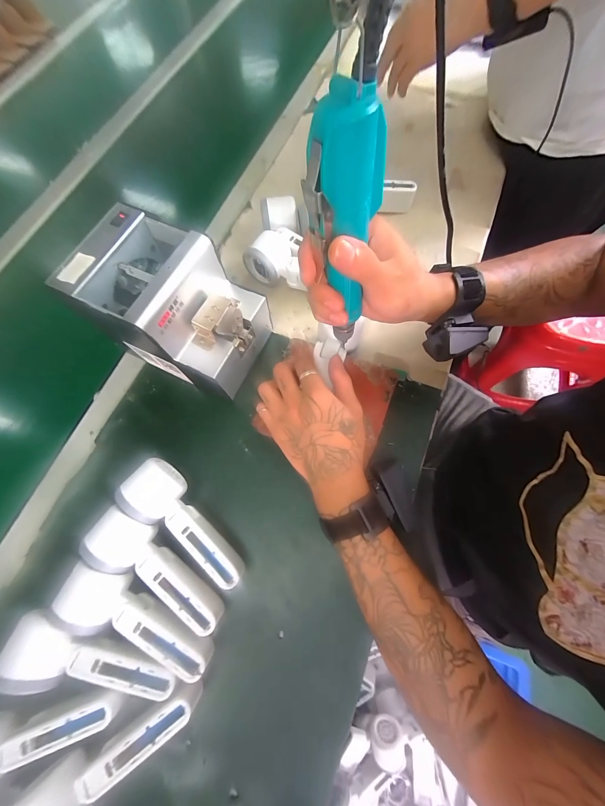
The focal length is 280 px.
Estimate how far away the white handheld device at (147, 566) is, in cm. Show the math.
Edge pixels: (91, 528), (223, 612)
Real size ≈ 16.5 cm
Apparent size = √((223 - 91)² + (612 - 528)²) = 156 px
Distance = focal length × real size / apparent size = 280 × 16.5 / 156 = 29.6 cm
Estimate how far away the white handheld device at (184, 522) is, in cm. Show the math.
Edge pixels: (132, 472), (240, 581)
Real size ≈ 17.1 cm
Apparent size = √((240 - 132)² + (581 - 472)²) = 153 px
Distance = focal length × real size / apparent size = 280 × 17.1 / 153 = 31.3 cm
